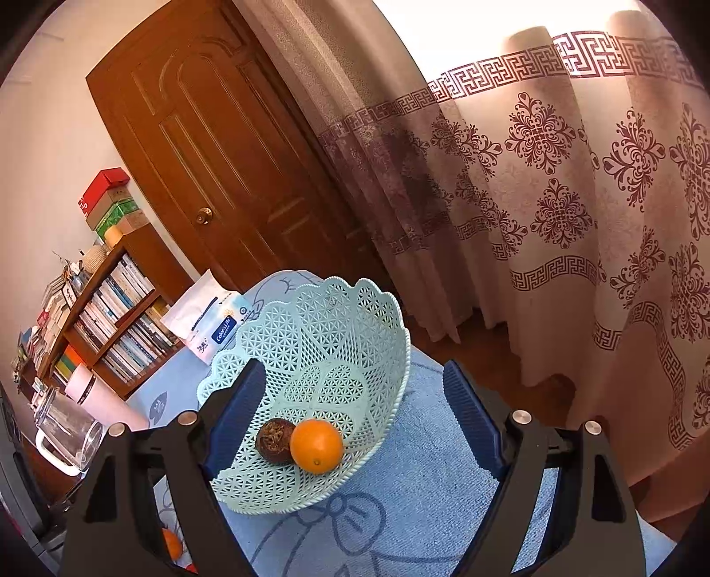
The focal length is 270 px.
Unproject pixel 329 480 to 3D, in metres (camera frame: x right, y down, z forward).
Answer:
(-0.014, 0.117, 0.139)

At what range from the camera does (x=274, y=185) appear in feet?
3.50

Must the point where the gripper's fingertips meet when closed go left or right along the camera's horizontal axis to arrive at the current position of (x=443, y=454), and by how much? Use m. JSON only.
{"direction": "right", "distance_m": 0.056}

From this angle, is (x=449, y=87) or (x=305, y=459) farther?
(x=449, y=87)

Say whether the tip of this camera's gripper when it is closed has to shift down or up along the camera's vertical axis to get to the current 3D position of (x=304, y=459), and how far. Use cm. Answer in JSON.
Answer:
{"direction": "down", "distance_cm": 7.4}

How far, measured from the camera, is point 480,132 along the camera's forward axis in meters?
0.34

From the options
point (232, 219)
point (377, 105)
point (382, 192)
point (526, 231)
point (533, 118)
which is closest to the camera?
point (533, 118)

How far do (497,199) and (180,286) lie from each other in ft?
3.92

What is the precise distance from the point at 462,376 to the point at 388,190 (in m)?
0.71

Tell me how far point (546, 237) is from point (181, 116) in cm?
134.2

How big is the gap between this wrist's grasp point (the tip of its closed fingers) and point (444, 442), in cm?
8.5

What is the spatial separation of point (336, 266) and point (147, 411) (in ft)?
3.35

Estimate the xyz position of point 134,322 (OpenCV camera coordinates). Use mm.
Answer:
(-1039, 152, 994)

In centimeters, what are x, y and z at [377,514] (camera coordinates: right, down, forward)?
(1.6, 14.0, 12.8)

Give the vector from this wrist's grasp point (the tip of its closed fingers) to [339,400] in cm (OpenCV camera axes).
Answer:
(-1.2, 5.6, 8.8)

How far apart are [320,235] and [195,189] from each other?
0.61 m

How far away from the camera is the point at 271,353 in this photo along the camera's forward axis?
283 millimetres

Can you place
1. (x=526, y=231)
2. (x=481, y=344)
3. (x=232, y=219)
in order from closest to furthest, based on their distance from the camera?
(x=526, y=231), (x=481, y=344), (x=232, y=219)

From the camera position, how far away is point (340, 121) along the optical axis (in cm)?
65.3

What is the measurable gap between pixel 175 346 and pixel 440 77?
1390mm

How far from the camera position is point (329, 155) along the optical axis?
2.747 ft

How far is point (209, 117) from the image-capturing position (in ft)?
2.83

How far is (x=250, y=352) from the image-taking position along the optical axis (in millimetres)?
279

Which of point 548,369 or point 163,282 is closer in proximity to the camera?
point 548,369

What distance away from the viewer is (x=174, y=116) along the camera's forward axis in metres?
0.81

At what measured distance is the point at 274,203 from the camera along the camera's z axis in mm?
1100

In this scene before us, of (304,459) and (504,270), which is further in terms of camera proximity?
(504,270)
